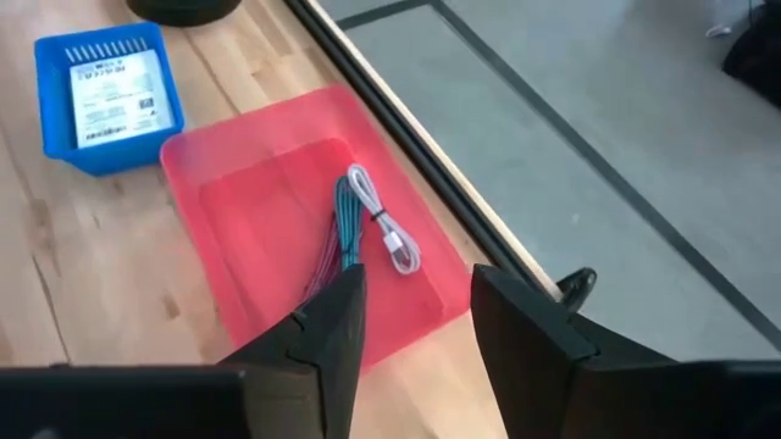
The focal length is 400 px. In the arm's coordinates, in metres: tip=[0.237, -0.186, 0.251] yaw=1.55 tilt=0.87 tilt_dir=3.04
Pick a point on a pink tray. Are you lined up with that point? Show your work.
Pink tray: pixel (253, 166)
Spot straight below the gripper: (373, 389)
Gap right in the picture ≈ -0.132 m
Gap up in the picture ≈ 0.215 m
Picture right, in the arm's axes = (cos(yaw), sin(yaw)) = (cos(1.55), sin(1.55)) = (0.021, 1.000)
Picture up, in the arm's axes = (-sin(yaw), cos(yaw)) = (-1.000, 0.021)
Move = gap right * picture right + gap up * picture up = -0.132 * (0.021, 1.000) + 0.215 * (-1.000, 0.021) = (-0.218, -0.127) m
Goal = tip + move = (0.237, -0.186) + (-0.218, -0.127) = (0.019, -0.313) m
Distance to move = sqrt((-0.218)^2 + (-0.127)^2) = 0.252 m
Lined up (within 0.02 m)? 0.252 >= 0.02, so no
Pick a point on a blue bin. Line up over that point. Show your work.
Blue bin: pixel (123, 154)
Spot straight below the gripper: (373, 389)
Gap right in the picture ≈ -0.242 m
Gap up in the picture ≈ 0.197 m
Picture right, in the arm's axes = (cos(yaw), sin(yaw)) = (cos(1.55), sin(1.55)) = (0.021, 1.000)
Picture up, in the arm's axes = (-sin(yaw), cos(yaw)) = (-1.000, 0.021)
Move = gap right * picture right + gap up * picture up = -0.242 * (0.021, 1.000) + 0.197 * (-1.000, 0.021) = (-0.202, -0.238) m
Goal = tip + move = (0.237, -0.186) + (-0.202, -0.238) = (0.035, -0.424) m
Distance to move = sqrt((-0.202)^2 + (-0.238)^2) = 0.312 m
Lined up already (within 0.02 m)? 0.312 >= 0.02, so no
